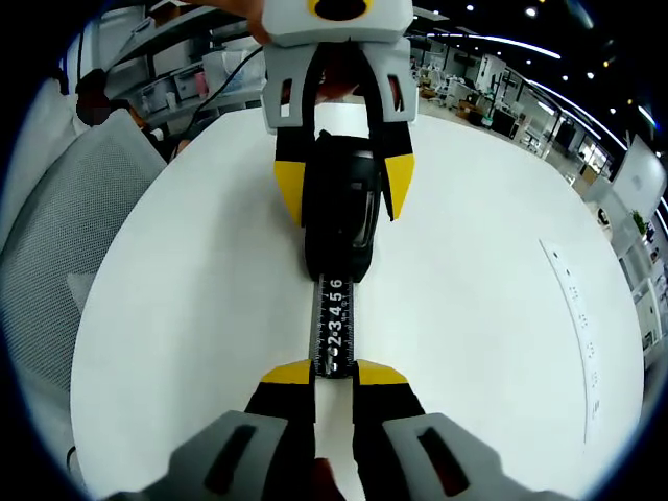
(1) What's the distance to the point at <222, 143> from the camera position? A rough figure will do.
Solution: 0.31 metres.
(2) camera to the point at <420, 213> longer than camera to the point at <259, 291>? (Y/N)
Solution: Y.
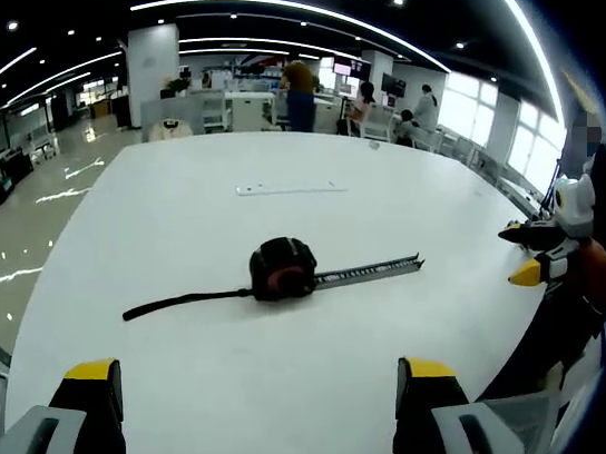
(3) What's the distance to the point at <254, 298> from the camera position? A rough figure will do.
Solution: 0.31 metres.
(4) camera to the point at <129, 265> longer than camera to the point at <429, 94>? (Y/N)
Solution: N.
